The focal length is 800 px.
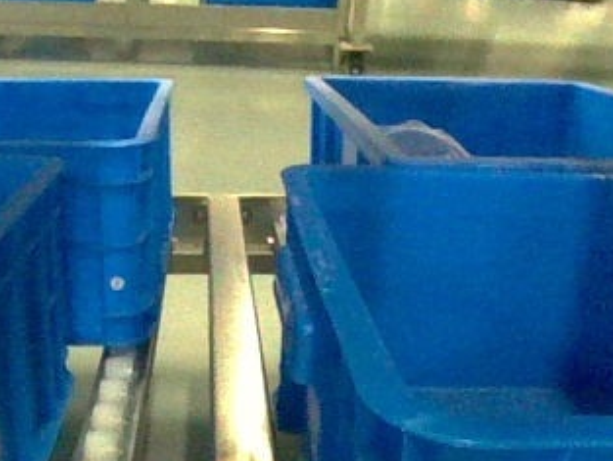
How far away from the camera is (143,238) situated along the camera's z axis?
1.952 feet

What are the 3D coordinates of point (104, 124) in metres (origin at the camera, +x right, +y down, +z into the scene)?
(-0.241, -0.125, 0.947)

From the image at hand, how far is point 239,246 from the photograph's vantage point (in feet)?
2.710

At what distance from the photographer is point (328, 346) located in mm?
287

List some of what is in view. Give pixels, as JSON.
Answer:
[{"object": "box", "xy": [543, 410]}]

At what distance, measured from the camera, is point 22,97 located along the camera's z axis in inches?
37.07

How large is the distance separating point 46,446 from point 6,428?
0.197 feet

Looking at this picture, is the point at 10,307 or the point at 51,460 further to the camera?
the point at 51,460

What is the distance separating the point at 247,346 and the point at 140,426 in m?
0.121

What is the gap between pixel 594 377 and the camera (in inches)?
22.74

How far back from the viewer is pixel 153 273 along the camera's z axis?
640 millimetres

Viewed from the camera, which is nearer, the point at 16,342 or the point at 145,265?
the point at 16,342

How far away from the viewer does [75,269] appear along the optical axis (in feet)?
1.906

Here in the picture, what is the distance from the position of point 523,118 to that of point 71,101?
0.552 m

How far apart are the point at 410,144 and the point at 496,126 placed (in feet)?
0.927

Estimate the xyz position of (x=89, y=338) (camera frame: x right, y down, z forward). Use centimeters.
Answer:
(-16.7, 8.3, 59.4)

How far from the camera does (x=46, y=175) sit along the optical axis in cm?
47.1

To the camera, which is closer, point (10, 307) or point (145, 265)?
point (10, 307)
